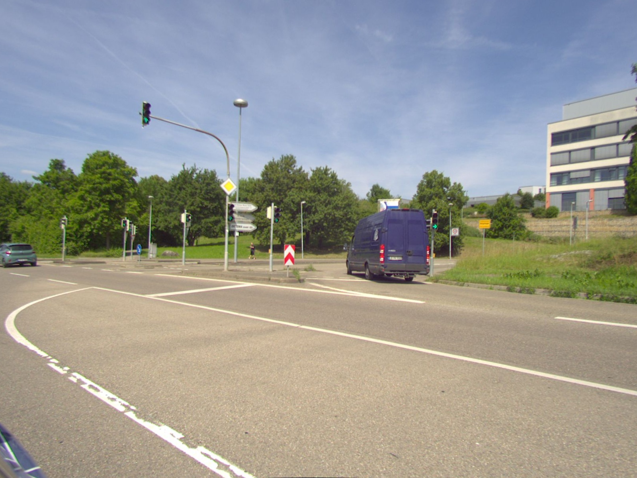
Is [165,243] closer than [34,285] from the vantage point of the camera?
No

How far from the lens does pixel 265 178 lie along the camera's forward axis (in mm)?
52871

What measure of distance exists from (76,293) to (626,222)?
257 ft

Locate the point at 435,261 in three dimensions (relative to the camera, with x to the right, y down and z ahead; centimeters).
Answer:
(434, 82, 1473)

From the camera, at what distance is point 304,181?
176ft

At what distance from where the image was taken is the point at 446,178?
5032cm

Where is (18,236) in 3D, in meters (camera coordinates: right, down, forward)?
(-40.35, -0.35, 52.94)

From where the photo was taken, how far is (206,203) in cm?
6065

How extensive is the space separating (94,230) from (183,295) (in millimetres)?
38785

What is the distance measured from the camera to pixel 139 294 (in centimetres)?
1137

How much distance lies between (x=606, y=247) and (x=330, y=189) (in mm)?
33098

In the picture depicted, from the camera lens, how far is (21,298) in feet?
36.1

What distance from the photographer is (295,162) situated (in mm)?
54673

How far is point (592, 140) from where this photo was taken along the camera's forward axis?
7589 cm

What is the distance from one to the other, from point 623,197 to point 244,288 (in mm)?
82721

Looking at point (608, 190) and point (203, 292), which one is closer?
point (203, 292)

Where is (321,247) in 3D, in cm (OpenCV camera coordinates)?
(44, 116, 5349)

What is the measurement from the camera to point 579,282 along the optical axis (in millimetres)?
11549

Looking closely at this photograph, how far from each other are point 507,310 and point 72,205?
155ft

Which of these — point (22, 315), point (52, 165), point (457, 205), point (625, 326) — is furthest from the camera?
point (52, 165)

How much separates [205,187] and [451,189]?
3553cm

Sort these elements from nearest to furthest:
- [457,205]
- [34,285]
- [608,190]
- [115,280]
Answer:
[34,285], [115,280], [457,205], [608,190]

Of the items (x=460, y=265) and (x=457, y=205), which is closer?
(x=460, y=265)
